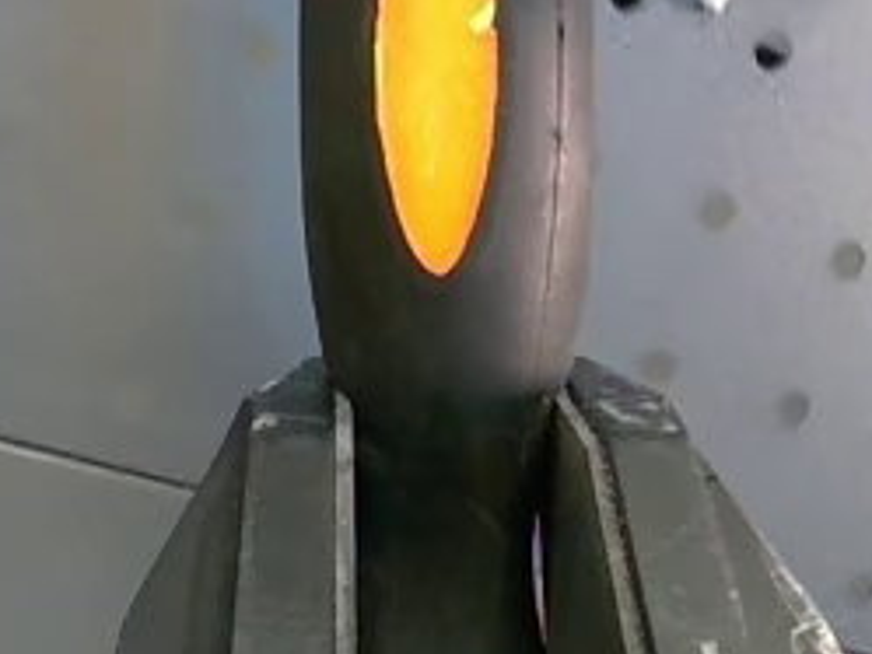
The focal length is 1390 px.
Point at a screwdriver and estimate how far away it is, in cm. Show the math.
Pixel: (446, 187)
Opposite edges: (307, 214), (591, 211)
Size in the image = sqrt((591 - 307)**2 + (214 - 211)**2) = 284 px
True size ~ 2.4 cm
Depth = focal length * true size / size in the image = 1390 * 2.4 / 284 = 11.7 cm
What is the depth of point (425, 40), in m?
0.110
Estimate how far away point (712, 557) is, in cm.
9.4
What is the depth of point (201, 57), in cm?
18.1
